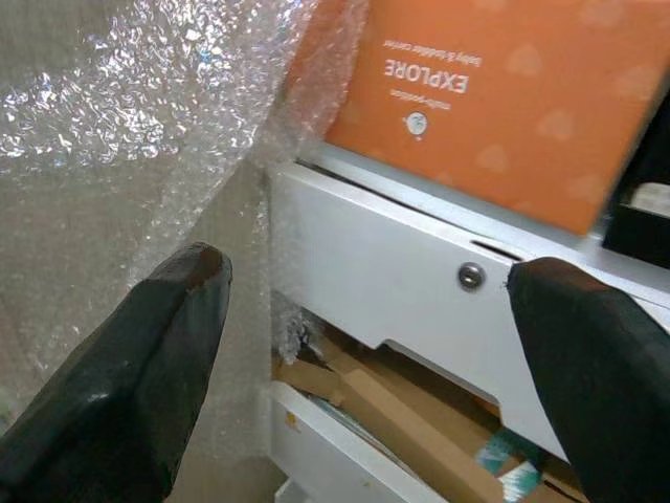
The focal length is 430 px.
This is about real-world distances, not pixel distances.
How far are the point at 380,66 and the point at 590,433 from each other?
29.6 centimetres

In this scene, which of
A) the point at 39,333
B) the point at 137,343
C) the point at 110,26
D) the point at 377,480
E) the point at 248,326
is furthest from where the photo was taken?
the point at 377,480

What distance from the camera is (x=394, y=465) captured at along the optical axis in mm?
454

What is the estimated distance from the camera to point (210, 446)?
45.8cm

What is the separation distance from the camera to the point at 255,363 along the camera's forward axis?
0.405 m

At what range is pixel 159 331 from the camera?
2.49 inches

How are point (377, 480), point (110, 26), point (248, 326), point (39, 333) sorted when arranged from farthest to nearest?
point (377, 480), point (248, 326), point (39, 333), point (110, 26)

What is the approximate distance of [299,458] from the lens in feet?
1.707

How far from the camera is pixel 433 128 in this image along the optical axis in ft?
1.018

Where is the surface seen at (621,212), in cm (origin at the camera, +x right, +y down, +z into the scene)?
(17.4, -2.1, 26.1)

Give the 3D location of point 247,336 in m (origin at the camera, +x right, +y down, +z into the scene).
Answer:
(-0.078, 0.081, 0.381)

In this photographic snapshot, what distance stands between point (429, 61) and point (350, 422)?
1.256 ft

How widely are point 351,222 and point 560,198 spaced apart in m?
0.156

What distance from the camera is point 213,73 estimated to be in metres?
0.239

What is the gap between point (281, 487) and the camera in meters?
0.659

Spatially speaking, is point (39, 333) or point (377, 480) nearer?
point (39, 333)

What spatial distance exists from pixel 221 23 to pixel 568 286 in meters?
0.226

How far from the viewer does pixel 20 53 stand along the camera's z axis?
0.631 ft

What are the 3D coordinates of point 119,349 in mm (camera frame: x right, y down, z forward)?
(-30, 15, 60)

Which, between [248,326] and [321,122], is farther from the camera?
[248,326]

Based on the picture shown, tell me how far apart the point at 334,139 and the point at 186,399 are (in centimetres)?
31.9

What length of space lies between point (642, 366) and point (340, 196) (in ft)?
0.993

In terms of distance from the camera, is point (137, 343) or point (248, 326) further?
point (248, 326)
